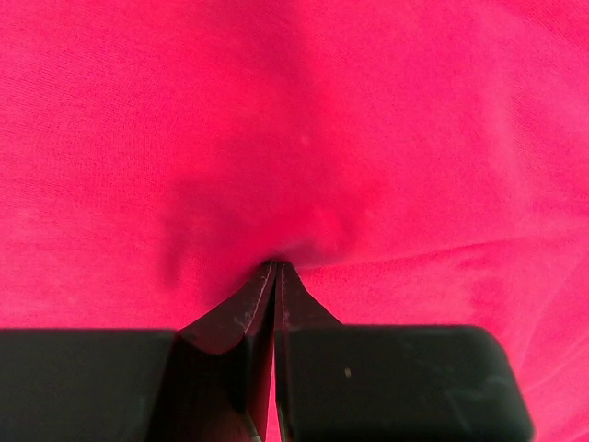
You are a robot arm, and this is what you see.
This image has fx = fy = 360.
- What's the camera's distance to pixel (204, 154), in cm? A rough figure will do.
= 12
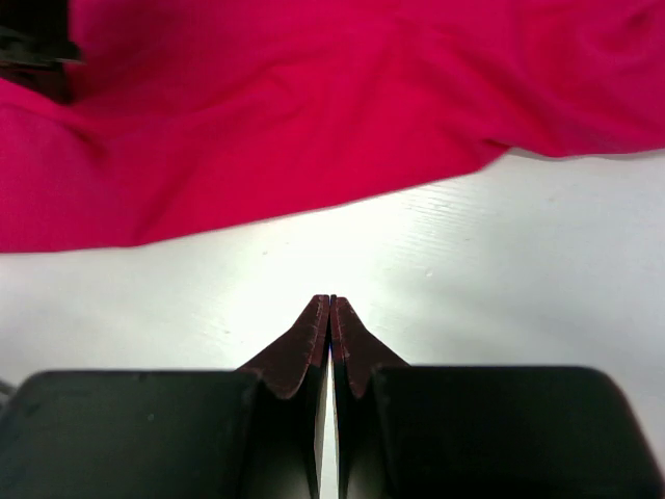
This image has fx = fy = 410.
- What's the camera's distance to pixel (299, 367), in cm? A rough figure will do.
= 8
